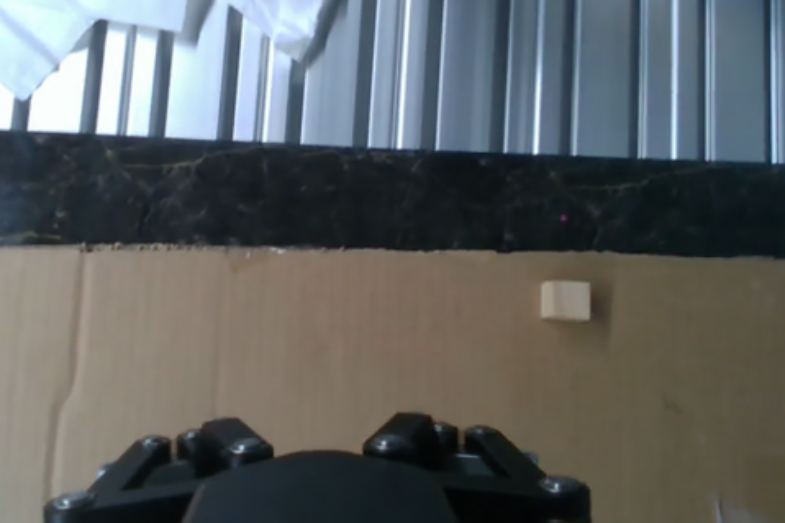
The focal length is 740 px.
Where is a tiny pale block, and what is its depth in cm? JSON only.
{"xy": [564, 294], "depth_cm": 39.4}
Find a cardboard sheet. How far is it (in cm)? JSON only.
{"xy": [7, 358], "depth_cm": 40.5}
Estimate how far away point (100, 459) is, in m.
0.399
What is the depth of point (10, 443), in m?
0.399
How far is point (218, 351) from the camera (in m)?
0.407
